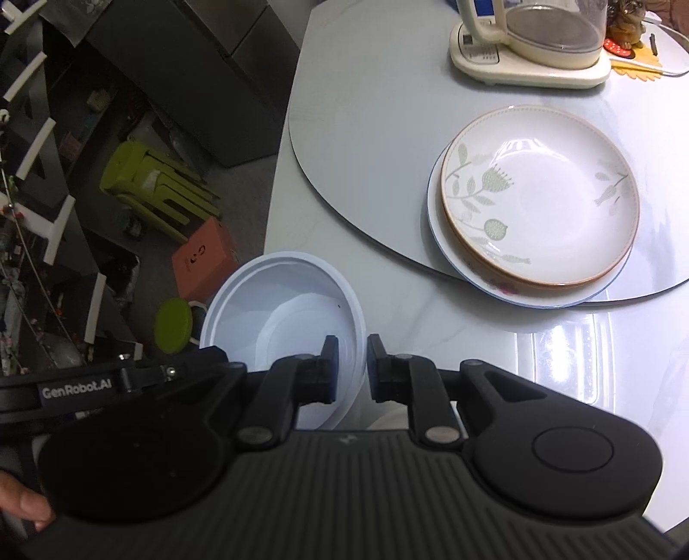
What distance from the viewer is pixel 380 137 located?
379 mm

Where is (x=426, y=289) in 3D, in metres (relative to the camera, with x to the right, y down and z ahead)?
(0.077, 0.024, 0.309)

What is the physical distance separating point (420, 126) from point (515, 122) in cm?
13.1

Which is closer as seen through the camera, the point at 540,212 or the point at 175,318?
the point at 540,212

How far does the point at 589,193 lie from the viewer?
0.23 meters

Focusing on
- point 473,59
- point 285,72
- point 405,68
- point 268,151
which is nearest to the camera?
point 473,59

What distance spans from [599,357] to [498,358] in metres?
0.10

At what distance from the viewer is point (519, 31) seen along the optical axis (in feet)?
0.86

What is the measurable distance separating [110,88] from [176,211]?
1160 millimetres

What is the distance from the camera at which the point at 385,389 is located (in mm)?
99

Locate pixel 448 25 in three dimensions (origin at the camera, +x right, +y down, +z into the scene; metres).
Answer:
(0.177, -0.425, 0.428)

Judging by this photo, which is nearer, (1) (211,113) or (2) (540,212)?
(2) (540,212)

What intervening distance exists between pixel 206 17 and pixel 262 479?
1.41 metres

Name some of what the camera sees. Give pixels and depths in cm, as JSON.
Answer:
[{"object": "wider white plate", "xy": [452, 259], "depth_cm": 25.1}, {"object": "grey turntable", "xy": [366, 129], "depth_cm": 39.4}, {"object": "orange box", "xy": [203, 259], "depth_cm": 142.3}, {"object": "white table", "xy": [431, 315], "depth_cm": 29.8}]

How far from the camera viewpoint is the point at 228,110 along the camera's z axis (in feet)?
4.37

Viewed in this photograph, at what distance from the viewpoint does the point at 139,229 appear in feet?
5.67

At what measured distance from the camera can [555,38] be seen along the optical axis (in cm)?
23.8

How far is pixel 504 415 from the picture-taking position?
61 millimetres
